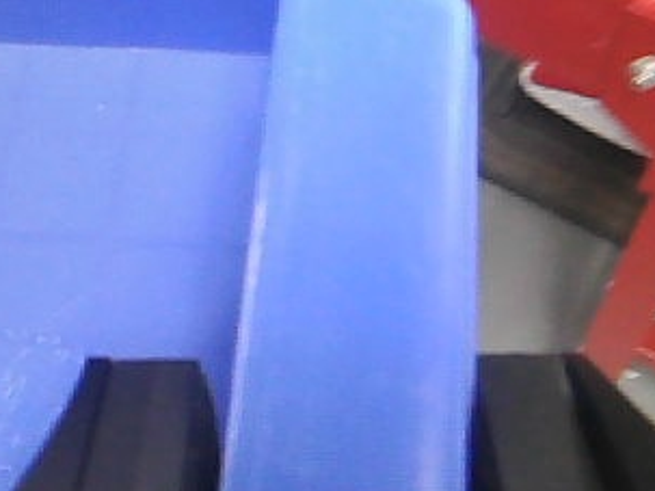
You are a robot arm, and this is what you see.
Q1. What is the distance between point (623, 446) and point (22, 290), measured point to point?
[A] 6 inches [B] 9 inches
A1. B

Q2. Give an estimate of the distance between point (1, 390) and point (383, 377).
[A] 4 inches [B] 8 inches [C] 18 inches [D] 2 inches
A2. B

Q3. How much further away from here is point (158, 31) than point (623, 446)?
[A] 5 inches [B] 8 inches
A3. B

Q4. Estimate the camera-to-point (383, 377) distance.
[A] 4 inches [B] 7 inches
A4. A

